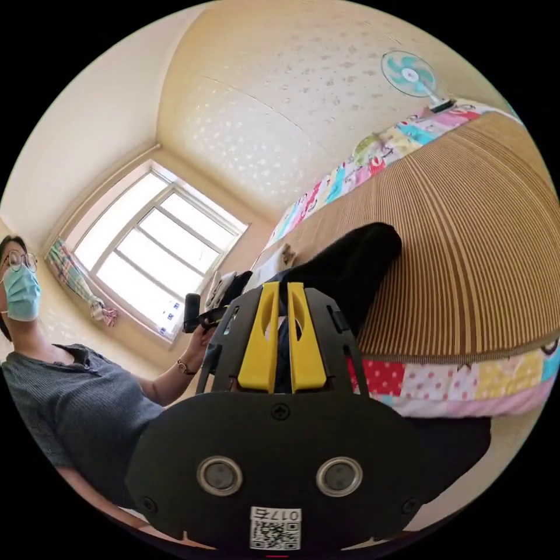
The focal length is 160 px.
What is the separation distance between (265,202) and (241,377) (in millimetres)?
2085

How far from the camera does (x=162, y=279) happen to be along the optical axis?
1555mm

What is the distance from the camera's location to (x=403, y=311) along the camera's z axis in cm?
22.4

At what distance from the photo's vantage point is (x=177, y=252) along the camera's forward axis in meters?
1.683

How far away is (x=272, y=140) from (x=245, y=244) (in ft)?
3.962

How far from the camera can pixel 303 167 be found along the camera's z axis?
1280 millimetres

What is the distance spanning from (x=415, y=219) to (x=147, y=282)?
215.6 centimetres

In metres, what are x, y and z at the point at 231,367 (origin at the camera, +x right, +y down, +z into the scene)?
(-0.021, 0.035, 0.063)

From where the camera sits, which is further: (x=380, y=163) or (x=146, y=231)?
(x=146, y=231)

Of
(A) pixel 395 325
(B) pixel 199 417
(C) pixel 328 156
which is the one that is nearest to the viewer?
(B) pixel 199 417

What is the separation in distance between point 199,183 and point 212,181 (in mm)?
178

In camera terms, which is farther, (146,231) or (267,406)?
(146,231)

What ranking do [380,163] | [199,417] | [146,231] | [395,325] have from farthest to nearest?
[146,231], [380,163], [395,325], [199,417]

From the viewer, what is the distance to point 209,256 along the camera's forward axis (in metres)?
1.868

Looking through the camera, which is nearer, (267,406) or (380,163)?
(267,406)

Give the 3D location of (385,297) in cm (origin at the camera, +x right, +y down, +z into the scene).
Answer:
(19.8, 2.1, 26.8)

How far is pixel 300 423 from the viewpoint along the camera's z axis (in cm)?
4.1

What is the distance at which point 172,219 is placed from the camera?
1.707 metres

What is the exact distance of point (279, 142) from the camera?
3.786 ft

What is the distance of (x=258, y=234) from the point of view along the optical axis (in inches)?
79.89

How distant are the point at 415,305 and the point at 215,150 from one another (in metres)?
2.224

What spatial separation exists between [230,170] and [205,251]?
1.037 meters

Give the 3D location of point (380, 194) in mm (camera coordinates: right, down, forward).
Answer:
(356, -327, 461)
